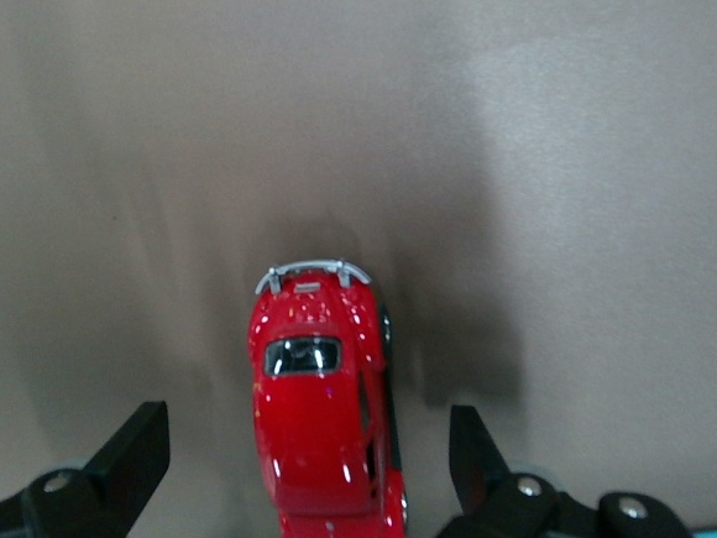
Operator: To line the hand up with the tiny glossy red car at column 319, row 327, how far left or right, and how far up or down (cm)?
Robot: right 0.3 centimetres, up 3.6 centimetres
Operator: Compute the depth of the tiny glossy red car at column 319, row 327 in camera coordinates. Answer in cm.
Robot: 14.4 centimetres
